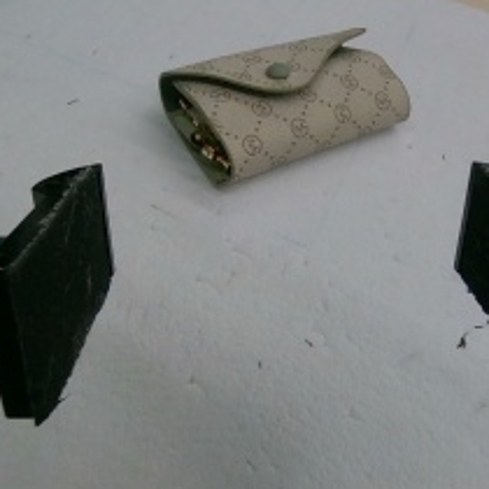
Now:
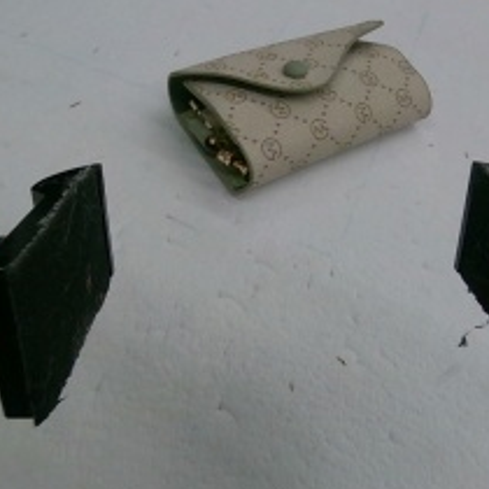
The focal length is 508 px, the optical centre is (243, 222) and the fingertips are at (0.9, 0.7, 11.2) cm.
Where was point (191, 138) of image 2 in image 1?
[179, 134]
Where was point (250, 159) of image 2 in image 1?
[231, 154]
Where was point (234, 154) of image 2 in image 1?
[216, 149]
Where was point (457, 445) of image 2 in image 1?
[414, 423]
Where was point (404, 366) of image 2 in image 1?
[368, 349]
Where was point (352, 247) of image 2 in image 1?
[327, 239]
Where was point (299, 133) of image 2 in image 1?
[279, 131]
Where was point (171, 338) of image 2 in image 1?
[149, 317]
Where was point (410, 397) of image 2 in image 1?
[373, 377]
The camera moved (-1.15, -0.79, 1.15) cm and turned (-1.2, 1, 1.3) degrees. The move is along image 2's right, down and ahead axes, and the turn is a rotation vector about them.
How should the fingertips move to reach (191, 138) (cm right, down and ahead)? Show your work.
In image 1: (179, 134)
Lens distortion: small
Without the rotation = (179, 134) rotated by (1.2, -1, -1.3) degrees = (168, 124)
Shift in x = 168 - 191 = -23 px
Pixels from centre = 168 - 243 = -75 px
Depth = (focal length * move right - pixels from centre * move ahead) / shift = (508 * (-1.15) - (-75) * 1.15) / (-23) = (-584.2 - (-86.25)) / (-23) = -497.95 / (-23) = 21.6 cm
Right of the camera = (x - centre x) * depth / focal length = (191 - 243) * 21.6 / 508 = -2.2 cm
Down from the camera = (y - centre y) * depth / focal length = (138 - 222) * 21.6 / 508 = -3.6 cm
From the fingertips = (right, down, depth) - fingertips = (-2.2, -3.6, 21.6) - (0.9, 0.7, 11.2) = (-3.1, -4.3, 10.4) cm
Between the fingers? no
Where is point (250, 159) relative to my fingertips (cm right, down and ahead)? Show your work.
In image 1: (231, 154)
Lens distortion: small
Without the rotation = (231, 154) rotated by (1.2, -1, -1.3) degrees = (220, 143)
Shift in x = 220 - 250 = -30 px
Pixels from centre = 220 - 243 = -23 px
Depth = (focal length * move right - pixels from centre * move ahead) / shift = (508 * (-1.15) - (-23) * 1.15) / (-30) = (-584.2 - (-26.45)) / (-30) = -557.75 / (-30) = 18.6 cm
Right of the camera = (x - centre x) * depth / focal length = (250 - 243) * 18.6 / 508 = 0.3 cm
Down from the camera = (y - centre y) * depth / focal length = (159 - 222) * 18.6 / 508 = -2.3 cm
From the fingertips = (right, down, depth) - fingertips = (0.3, -2.3, 18.6) - (0.9, 0.7, 11.2) = (-0.6, -3.0, 7.4) cm
Between the fingers? no
